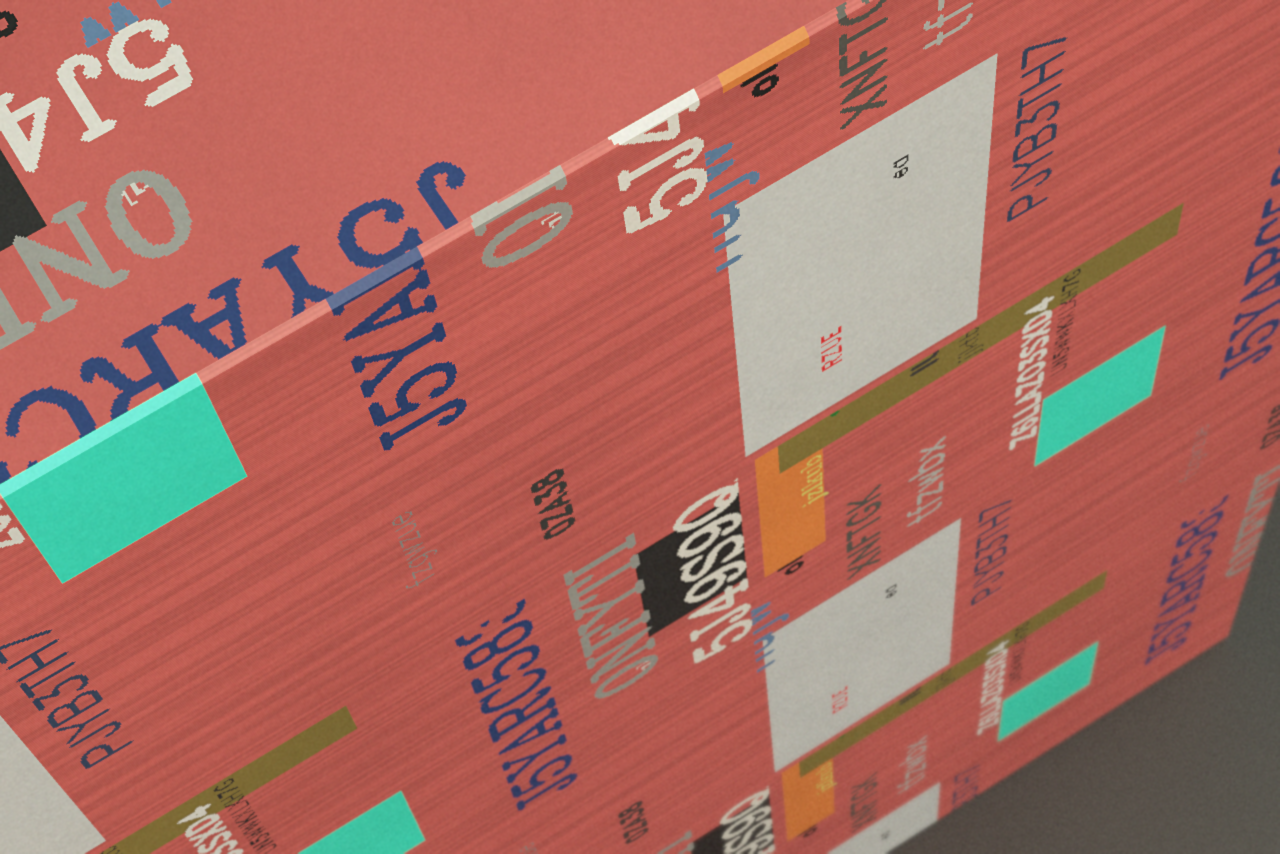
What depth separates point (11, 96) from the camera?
25.0cm

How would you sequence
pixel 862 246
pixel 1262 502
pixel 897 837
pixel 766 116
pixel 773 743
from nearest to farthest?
pixel 766 116 → pixel 862 246 → pixel 773 743 → pixel 1262 502 → pixel 897 837

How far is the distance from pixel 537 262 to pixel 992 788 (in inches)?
10.56

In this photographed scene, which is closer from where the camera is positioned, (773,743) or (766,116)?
(766,116)

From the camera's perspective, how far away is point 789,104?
0.836 feet

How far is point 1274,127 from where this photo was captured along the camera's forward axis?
12.77 inches

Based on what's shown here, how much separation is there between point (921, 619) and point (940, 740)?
6.2 cm

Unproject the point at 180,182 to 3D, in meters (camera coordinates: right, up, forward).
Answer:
(-0.040, 0.021, 0.244)

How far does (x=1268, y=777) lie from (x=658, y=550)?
210 millimetres

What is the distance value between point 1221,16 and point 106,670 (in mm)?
133

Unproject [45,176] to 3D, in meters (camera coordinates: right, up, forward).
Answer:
(-0.053, 0.022, 0.246)

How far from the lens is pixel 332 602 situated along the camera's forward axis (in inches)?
11.23

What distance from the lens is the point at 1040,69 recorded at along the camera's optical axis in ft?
0.91

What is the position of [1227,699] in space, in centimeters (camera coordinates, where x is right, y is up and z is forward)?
(10.6, -4.9, 50.2)

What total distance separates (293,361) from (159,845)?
89 mm

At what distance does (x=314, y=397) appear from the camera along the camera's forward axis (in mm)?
249

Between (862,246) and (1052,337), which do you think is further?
(1052,337)

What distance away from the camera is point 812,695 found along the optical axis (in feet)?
1.31

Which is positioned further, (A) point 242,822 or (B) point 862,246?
(A) point 242,822

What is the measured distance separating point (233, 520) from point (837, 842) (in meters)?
0.23

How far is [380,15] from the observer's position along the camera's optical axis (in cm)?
25.0

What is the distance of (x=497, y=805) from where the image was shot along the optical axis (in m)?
0.36

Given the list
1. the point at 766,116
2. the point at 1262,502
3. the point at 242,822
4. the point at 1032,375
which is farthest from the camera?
the point at 1262,502
